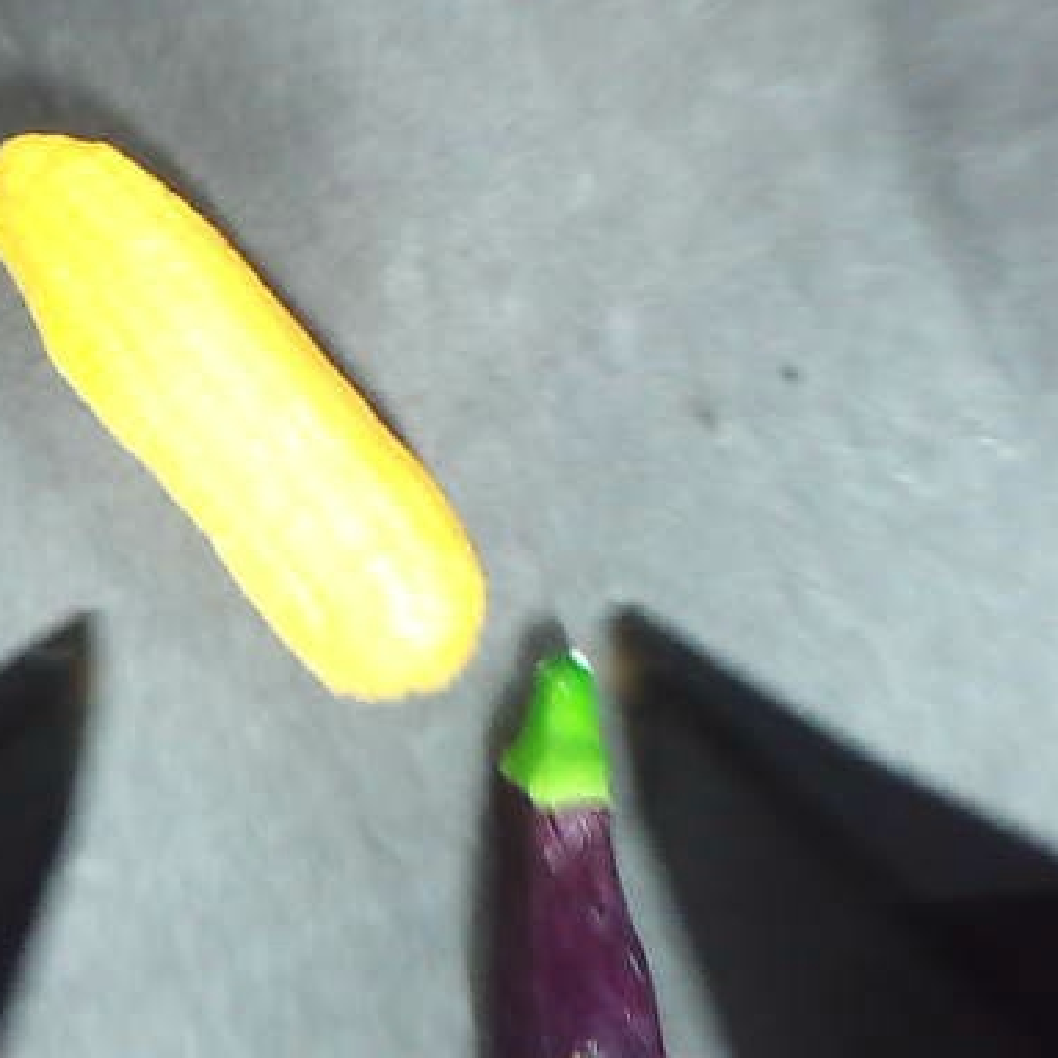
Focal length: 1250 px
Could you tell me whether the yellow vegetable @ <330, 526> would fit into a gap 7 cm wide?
yes
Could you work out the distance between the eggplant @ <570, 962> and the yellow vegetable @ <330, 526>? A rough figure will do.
11 cm
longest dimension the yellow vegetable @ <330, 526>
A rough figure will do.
14 cm
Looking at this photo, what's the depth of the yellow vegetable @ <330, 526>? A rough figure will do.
24 cm
